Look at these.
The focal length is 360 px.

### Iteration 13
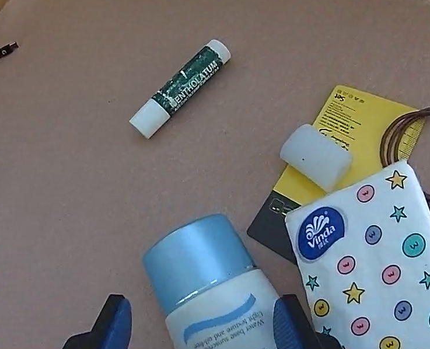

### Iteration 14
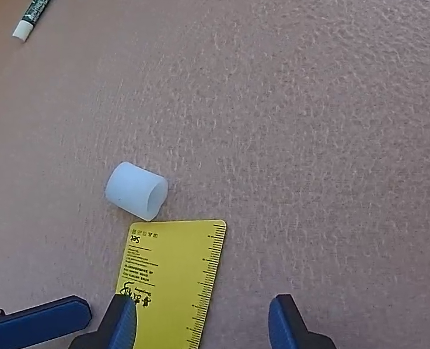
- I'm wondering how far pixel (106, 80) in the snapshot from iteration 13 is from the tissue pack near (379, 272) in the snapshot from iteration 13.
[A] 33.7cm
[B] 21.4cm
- B
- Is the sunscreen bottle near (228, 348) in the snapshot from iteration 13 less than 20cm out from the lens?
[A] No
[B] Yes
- B
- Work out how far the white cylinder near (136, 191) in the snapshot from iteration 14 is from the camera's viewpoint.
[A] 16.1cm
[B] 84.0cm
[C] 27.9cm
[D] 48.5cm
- A
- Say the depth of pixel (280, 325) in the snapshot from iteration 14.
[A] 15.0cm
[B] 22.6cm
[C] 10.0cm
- C
